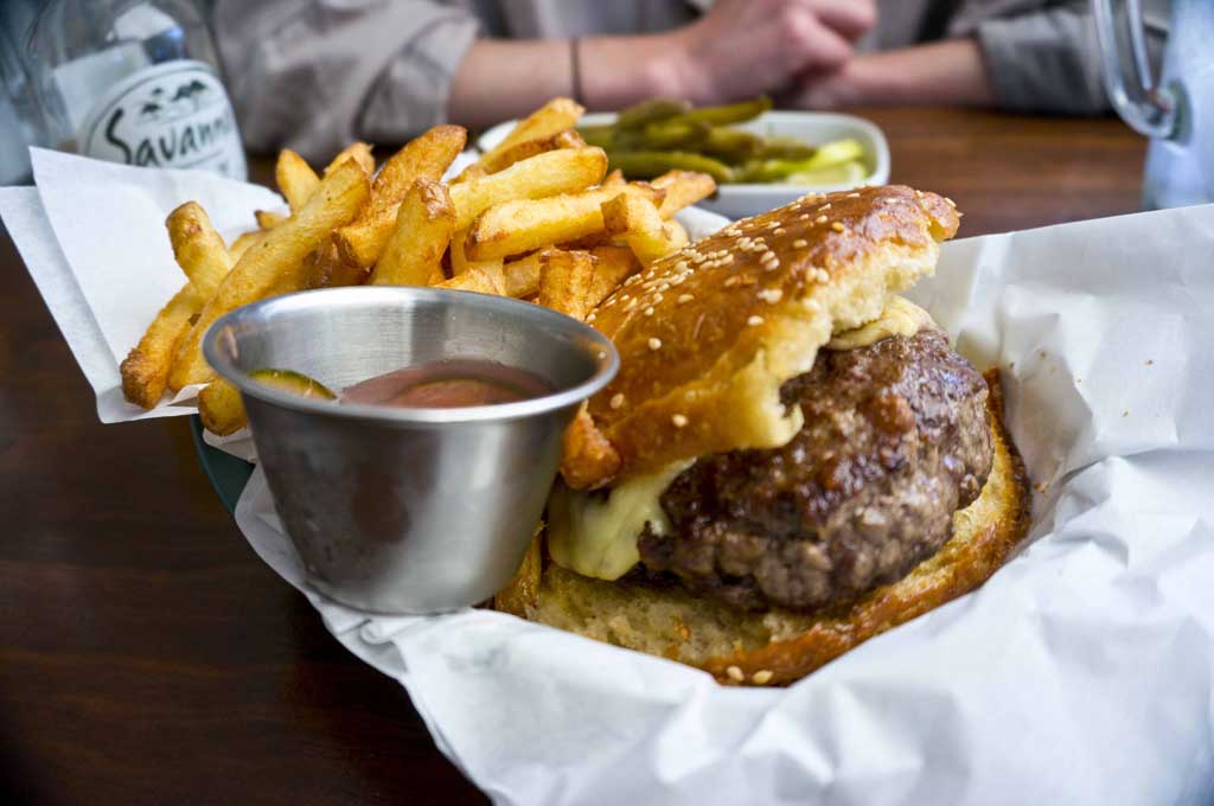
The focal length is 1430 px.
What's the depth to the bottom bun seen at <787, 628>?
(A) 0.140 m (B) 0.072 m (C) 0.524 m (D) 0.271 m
D
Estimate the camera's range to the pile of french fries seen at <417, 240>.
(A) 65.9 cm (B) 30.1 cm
B
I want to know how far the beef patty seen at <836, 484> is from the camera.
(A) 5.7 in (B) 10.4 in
B
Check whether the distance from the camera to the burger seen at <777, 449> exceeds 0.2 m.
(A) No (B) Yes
B
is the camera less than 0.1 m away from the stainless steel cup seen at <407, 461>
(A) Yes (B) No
B
